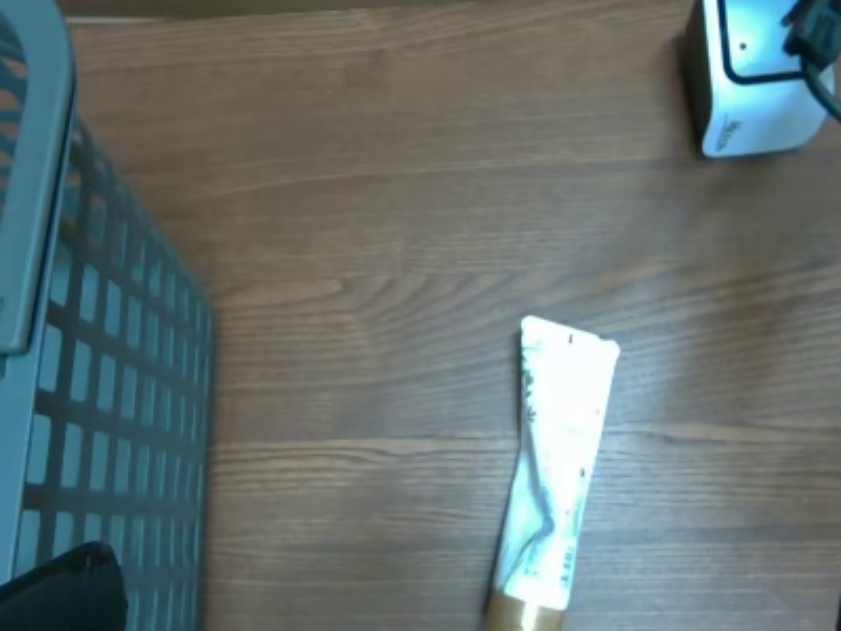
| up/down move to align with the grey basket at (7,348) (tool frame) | Down 3.0 cm. |
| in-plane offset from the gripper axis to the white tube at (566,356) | Right 6.6 cm / down 14.4 cm. |
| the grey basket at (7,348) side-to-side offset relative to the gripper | Left 15.5 cm. |
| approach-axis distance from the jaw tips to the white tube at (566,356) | 34.7 cm. |
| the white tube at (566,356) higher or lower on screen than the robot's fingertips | Higher. |
